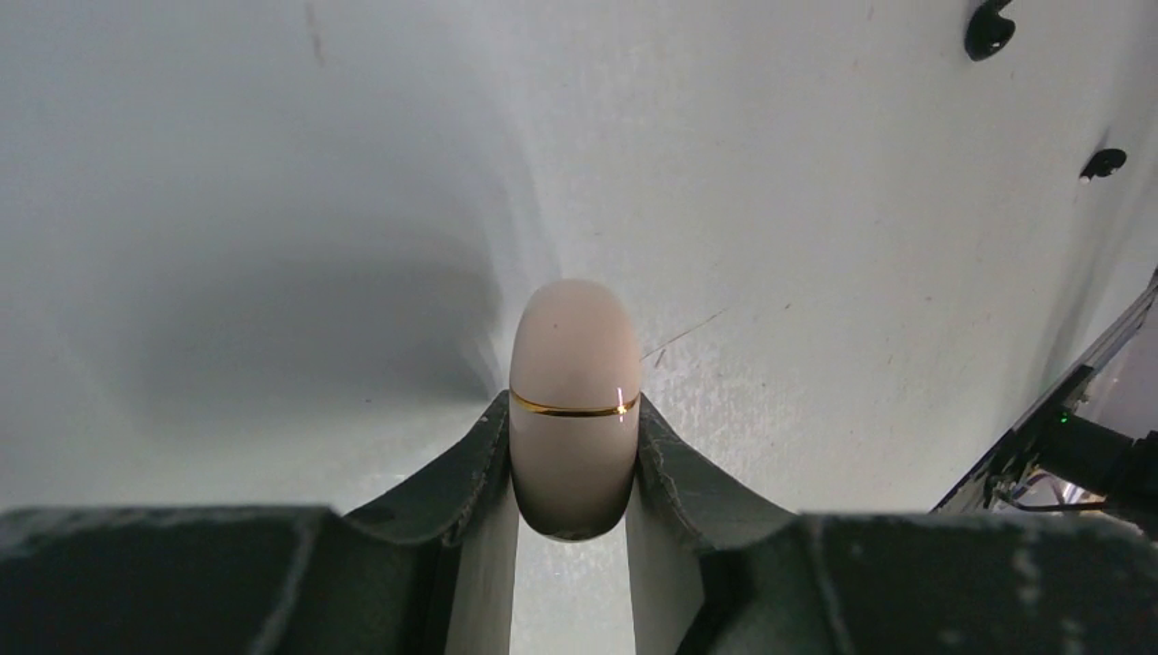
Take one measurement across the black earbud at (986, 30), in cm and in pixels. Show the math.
True span: about 1.7 cm
Endpoints: (967, 30), (1013, 30)
Apparent span = 1013 - 967 = 46 px
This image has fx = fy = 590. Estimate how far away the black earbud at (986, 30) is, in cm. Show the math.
Depth = focal length * true span / apparent span = 590 * 1.7 / 46 = 21.8 cm
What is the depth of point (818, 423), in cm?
27.9
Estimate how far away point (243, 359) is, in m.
0.112
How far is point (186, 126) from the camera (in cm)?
9.3
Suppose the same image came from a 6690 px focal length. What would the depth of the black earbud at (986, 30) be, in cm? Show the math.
Depth = focal length * true span / apparent span = 6690 * 1.7 / 46 = 247.2 cm
